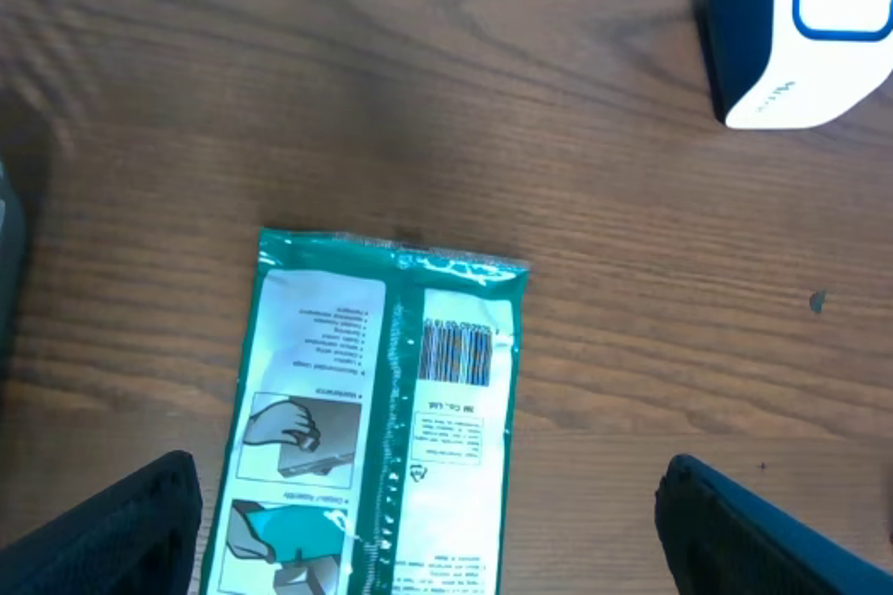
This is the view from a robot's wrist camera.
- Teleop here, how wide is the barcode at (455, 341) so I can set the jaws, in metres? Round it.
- Roughly 0.03 m.
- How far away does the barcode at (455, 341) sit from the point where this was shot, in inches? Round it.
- Roughly 11 in.
